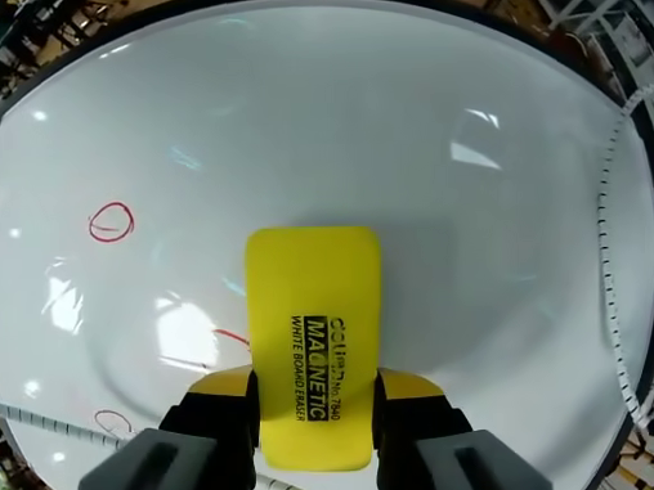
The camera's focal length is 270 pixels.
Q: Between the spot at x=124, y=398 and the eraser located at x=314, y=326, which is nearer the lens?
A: the eraser located at x=314, y=326
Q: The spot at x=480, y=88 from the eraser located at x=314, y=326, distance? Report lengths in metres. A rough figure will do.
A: 0.16 m
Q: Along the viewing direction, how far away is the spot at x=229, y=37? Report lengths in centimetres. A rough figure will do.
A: 13 cm
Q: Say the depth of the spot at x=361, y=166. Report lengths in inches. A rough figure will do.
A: 5 in
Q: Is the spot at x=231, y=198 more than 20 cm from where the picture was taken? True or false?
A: false
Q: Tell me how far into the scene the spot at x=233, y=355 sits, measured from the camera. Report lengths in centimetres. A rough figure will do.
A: 12 cm
